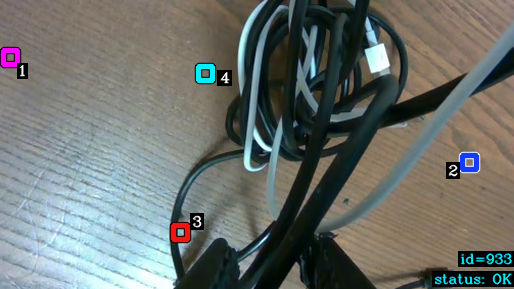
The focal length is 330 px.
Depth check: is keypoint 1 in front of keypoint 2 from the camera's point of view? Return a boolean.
true
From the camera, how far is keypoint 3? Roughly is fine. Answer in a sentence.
Keypoint 3 sits 21 centimeters from the camera.
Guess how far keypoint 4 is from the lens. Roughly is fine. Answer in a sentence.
Seen from the camera, keypoint 4 lies at a depth of 20 centimeters.
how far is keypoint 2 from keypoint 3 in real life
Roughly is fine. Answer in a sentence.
Keypoint 3 and keypoint 2 are 22 centimeters apart.
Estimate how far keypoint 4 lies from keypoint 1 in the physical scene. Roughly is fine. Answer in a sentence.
As the crow flies, keypoint 1 to keypoint 4 is 10 centimeters.
